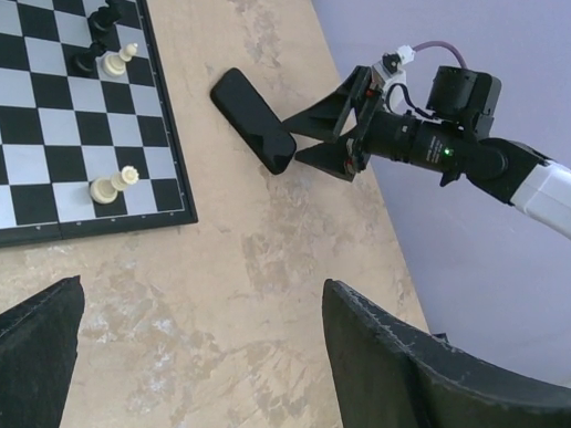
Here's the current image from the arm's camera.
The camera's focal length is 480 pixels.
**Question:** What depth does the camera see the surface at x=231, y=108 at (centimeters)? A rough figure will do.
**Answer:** 62cm

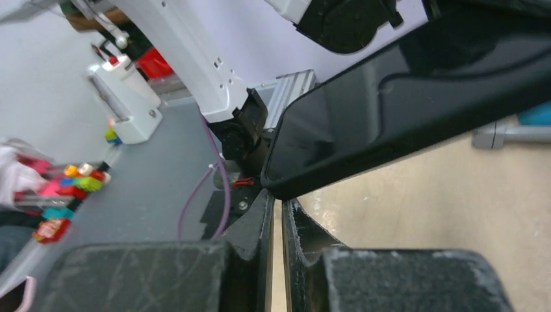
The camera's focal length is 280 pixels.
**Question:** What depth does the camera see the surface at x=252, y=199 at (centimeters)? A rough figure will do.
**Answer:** 46cm

